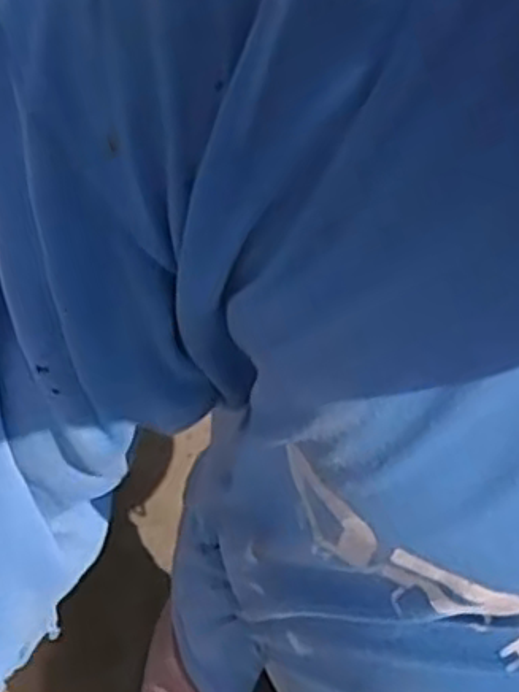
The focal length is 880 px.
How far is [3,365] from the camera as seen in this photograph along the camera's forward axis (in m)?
0.292

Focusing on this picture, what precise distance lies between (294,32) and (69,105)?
0.056 meters

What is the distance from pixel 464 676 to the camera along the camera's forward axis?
29.1 cm

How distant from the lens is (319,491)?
25.1cm

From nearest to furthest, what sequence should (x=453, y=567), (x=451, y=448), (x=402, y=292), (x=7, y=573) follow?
(x=402, y=292), (x=451, y=448), (x=453, y=567), (x=7, y=573)

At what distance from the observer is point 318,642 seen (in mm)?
347

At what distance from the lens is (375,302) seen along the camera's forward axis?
0.195 meters

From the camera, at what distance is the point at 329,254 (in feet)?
0.633

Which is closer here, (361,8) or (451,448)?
(361,8)

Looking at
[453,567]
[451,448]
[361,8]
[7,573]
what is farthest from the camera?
[7,573]

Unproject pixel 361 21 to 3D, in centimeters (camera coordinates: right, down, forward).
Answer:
(1.9, -6.2, 17.1)

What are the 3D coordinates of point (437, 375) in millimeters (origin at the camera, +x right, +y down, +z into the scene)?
(39, 6, 201)

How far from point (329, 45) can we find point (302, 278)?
52 mm

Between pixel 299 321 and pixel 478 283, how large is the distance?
0.044m

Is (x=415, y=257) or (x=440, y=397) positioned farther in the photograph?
(x=440, y=397)

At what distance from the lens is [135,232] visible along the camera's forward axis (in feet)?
0.710

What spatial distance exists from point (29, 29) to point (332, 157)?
7.5cm

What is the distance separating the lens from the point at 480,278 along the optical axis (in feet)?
0.602

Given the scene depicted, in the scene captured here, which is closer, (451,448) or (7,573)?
(451,448)

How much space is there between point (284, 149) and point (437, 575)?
0.124 m

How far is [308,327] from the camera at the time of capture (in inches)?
8.23

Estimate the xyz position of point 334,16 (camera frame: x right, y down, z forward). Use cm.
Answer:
(1.4, -6.4, 17.1)

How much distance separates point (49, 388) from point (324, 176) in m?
0.130
